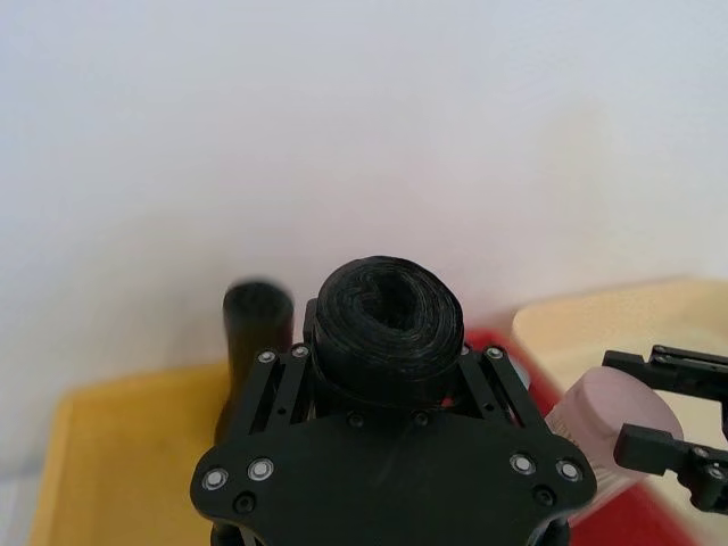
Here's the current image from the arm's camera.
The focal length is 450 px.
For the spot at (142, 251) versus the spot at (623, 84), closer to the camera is the spot at (142, 251).
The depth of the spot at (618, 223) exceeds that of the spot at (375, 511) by 0.343 metres.
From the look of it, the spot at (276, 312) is 0.285 metres from the camera.
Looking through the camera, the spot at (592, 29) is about 0.312 metres away.
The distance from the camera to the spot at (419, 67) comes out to 0.283 metres.
